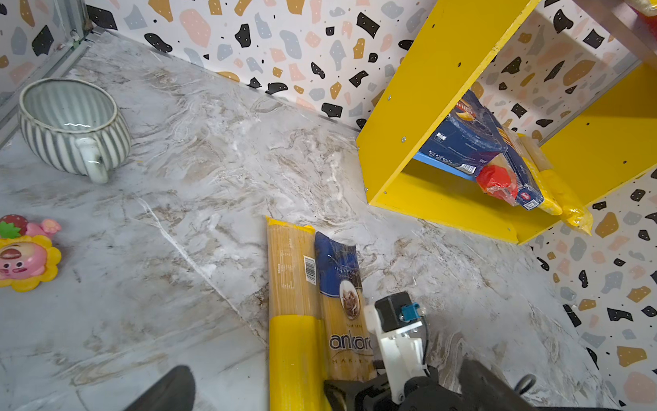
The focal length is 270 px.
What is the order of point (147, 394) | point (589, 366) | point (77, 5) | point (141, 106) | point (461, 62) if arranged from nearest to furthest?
1. point (147, 394)
2. point (461, 62)
3. point (141, 106)
4. point (77, 5)
5. point (589, 366)

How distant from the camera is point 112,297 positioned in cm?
29.1

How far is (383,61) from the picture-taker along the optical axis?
65.6 cm

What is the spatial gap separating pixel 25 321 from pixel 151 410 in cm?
31.1

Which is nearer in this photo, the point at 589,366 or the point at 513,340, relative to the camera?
the point at 513,340

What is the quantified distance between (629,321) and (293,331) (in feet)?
2.665

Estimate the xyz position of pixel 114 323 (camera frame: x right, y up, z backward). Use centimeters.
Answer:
(-22.8, -11.8, -27.9)

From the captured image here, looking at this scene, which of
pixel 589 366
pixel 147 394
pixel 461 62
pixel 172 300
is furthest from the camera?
pixel 589 366

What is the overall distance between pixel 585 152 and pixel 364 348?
0.714 m

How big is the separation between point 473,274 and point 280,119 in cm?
53.8

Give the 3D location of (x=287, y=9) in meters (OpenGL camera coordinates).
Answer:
(-0.081, 0.361, -0.566)

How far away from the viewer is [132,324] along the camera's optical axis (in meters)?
0.284

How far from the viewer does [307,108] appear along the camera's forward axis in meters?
0.713

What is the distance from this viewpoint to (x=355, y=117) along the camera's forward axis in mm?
754

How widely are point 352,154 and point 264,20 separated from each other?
1.028ft

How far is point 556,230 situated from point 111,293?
104.4 cm

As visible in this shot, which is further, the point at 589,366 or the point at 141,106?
the point at 589,366

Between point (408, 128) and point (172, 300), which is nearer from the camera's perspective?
point (172, 300)

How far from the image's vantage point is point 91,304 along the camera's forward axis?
0.280 metres

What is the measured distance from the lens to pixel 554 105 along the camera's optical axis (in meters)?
0.776

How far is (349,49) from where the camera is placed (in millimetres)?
630

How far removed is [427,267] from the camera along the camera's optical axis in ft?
1.755

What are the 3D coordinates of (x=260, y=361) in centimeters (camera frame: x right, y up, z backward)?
(-8.3, -17.8, -31.4)
